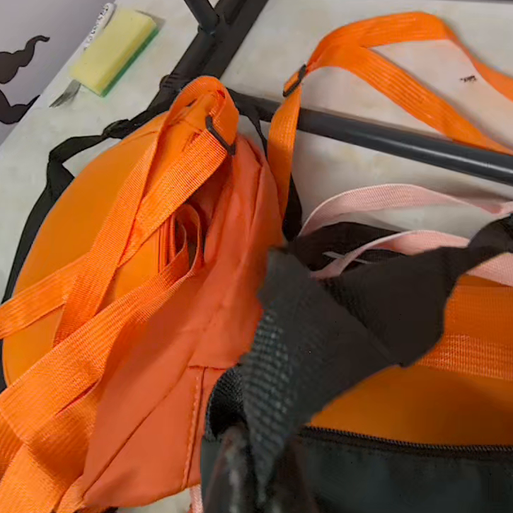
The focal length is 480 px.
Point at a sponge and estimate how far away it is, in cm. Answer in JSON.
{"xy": [132, 29], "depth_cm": 62.4}
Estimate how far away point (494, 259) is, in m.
0.289
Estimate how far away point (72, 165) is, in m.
0.519
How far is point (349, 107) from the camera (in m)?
0.439
